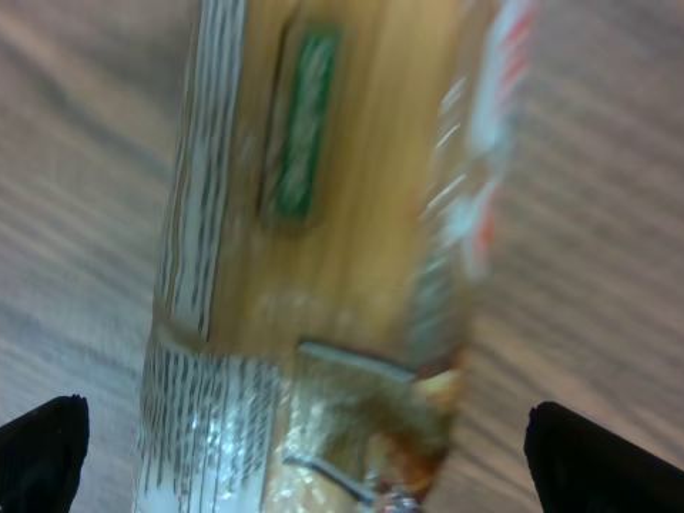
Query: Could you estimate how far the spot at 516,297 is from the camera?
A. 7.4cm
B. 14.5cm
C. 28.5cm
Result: B. 14.5cm
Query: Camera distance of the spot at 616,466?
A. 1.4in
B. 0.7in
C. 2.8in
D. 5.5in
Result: C. 2.8in
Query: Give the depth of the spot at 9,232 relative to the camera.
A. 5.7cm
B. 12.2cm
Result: B. 12.2cm
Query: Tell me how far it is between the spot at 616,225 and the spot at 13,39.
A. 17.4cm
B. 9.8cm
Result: A. 17.4cm
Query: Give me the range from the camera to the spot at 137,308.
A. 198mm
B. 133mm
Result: B. 133mm
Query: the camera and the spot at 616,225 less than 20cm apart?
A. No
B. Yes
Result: B. Yes
